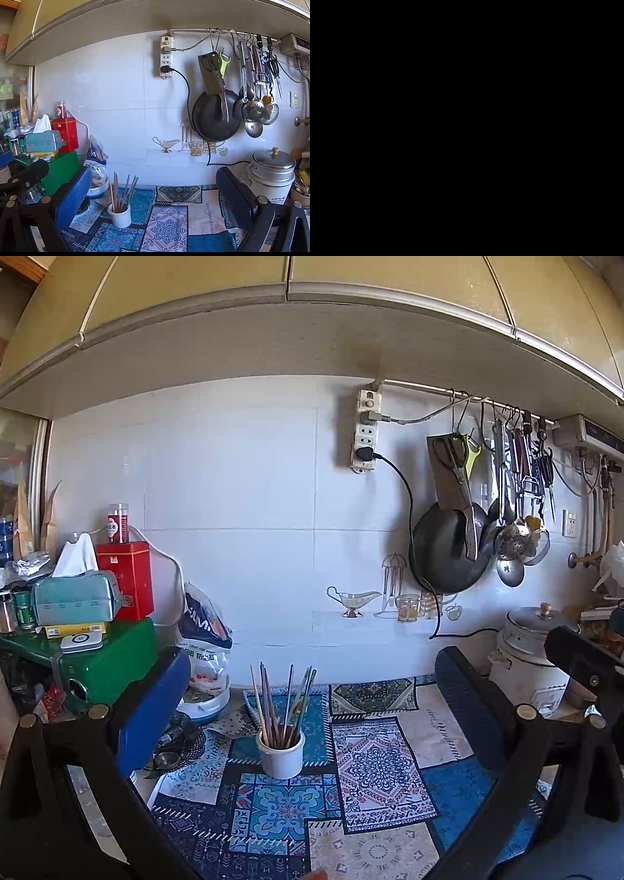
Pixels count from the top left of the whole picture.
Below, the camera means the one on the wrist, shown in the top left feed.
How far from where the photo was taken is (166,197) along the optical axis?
2.379ft

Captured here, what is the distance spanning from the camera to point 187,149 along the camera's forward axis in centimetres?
69.0

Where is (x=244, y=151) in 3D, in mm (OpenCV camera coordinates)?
(447, 128, 636)

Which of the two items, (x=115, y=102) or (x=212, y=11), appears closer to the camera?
(x=212, y=11)

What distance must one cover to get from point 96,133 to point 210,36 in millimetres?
741

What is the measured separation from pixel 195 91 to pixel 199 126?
16.0 centimetres

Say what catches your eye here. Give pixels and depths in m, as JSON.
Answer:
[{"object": "cup", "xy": [121, 217], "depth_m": 0.484}, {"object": "sticks", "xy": [115, 195], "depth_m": 0.558}]

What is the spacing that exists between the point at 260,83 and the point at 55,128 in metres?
1.06

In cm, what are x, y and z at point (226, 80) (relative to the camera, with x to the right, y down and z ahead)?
(32.7, -20.5, 59.5)

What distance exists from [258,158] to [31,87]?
58.39 inches

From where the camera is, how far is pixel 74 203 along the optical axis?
8.2 cm

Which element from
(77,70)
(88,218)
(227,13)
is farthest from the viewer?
(77,70)

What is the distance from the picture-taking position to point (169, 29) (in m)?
0.54

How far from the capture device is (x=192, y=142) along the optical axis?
2.233ft

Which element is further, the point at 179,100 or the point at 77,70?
the point at 77,70

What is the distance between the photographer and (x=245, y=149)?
633mm

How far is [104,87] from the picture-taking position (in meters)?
0.71

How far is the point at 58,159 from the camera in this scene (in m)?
0.61
